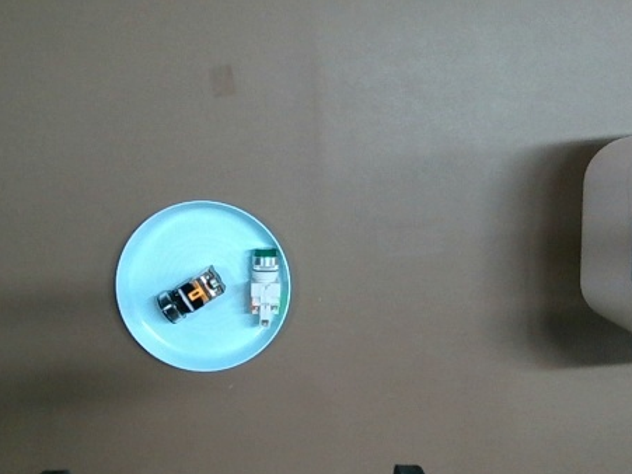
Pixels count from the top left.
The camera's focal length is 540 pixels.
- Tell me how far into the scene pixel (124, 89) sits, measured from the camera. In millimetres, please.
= 551
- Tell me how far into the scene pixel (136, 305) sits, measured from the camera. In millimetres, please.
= 570
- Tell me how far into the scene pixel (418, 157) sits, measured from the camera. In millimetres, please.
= 596
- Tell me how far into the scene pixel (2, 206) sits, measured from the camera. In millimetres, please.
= 547
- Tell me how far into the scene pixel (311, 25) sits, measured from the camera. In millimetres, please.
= 568
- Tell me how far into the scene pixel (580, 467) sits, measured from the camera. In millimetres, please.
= 659
